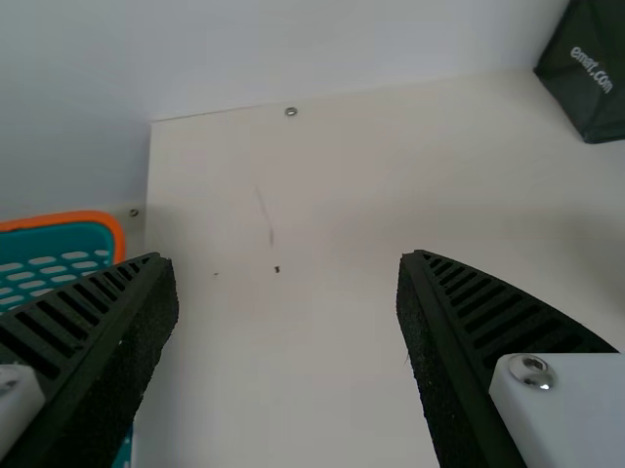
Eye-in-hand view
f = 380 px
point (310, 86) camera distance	18in.
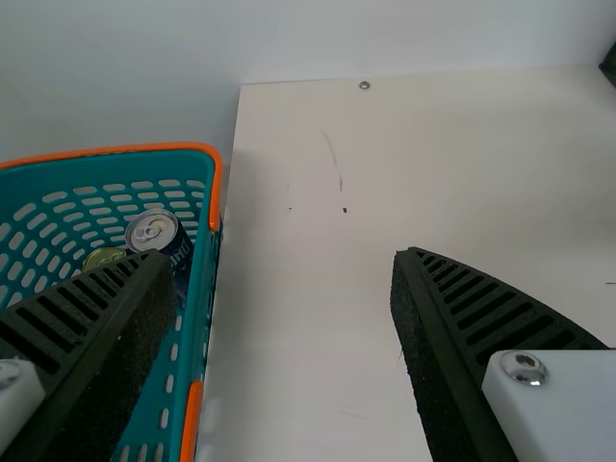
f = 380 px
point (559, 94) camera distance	19in.
